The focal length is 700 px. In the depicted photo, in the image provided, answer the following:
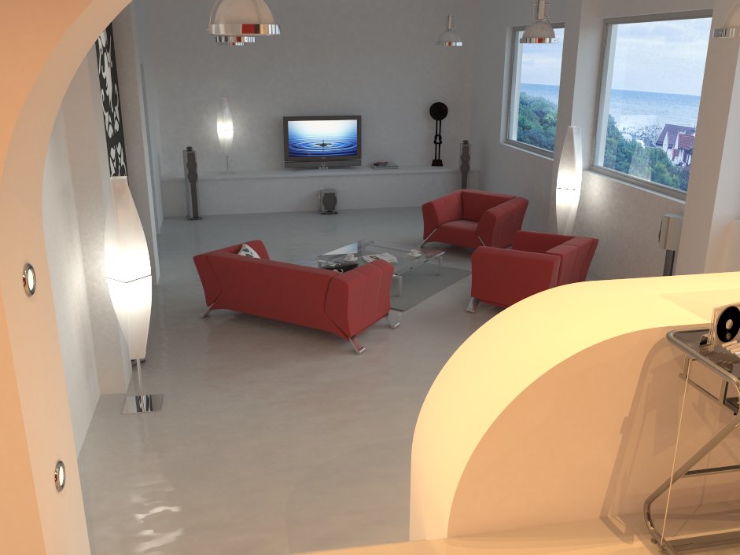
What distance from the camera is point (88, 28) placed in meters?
1.96

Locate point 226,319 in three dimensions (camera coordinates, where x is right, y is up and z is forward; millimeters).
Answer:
(-1481, -433, 7168)

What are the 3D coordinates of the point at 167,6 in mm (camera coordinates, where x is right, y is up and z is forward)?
(-3262, 4372, 11247)

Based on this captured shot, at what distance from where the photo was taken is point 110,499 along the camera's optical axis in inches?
168

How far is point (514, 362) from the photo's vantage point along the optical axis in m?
2.46

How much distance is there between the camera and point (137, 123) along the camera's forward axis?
25.1ft

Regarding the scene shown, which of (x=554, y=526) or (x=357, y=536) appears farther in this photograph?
(x=357, y=536)

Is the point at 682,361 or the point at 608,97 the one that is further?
the point at 608,97

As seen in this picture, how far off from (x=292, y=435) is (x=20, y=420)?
310cm

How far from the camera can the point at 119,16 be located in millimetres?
7303

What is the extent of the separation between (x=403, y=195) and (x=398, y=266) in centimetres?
458

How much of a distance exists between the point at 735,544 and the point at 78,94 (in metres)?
4.69

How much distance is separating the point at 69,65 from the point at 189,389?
13.0ft

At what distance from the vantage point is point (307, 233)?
34.8ft

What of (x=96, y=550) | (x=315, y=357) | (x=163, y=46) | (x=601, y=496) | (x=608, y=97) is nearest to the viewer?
(x=601, y=496)

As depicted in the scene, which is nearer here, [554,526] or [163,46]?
[554,526]

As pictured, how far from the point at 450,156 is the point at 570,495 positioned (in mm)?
10897

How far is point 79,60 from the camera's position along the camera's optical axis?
7.12ft

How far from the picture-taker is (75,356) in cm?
481

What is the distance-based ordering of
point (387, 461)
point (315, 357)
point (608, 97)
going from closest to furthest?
point (387, 461), point (315, 357), point (608, 97)

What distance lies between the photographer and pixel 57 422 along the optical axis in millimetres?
2370

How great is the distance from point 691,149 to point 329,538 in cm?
531

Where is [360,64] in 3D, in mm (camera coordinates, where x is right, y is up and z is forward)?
(-164, 3692, 12113)
